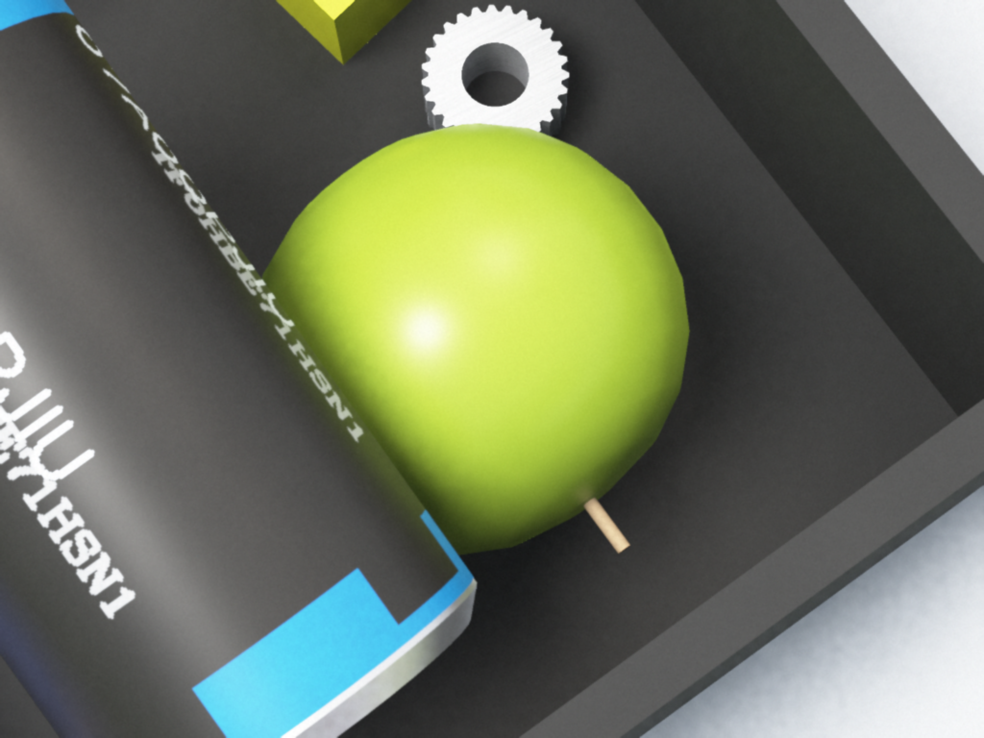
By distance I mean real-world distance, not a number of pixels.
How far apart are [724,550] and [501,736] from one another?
2.13 inches

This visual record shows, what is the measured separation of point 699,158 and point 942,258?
7.5 centimetres

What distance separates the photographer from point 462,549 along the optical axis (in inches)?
16.53

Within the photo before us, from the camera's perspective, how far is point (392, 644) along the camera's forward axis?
1.173 ft

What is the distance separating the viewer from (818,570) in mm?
387

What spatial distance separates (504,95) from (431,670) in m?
0.11

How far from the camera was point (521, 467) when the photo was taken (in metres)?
0.40

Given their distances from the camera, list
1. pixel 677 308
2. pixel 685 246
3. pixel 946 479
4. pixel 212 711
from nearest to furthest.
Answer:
pixel 212 711 < pixel 946 479 < pixel 677 308 < pixel 685 246

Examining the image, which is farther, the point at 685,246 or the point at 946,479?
the point at 685,246

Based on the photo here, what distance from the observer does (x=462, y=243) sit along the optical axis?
1.296 feet

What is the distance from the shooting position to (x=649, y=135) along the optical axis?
1.568 ft

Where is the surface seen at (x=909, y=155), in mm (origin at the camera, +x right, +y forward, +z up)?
(68, 401, 35)

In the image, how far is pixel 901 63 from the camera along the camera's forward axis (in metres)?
0.48

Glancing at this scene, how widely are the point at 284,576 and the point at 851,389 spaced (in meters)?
0.15

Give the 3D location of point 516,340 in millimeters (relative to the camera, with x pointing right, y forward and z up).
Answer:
(4, 393, 5)

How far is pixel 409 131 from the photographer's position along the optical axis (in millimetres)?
478

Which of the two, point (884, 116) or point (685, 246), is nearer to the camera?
point (884, 116)

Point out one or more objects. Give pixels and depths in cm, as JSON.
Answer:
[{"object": "gear", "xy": [496, 52], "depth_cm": 47.0}]
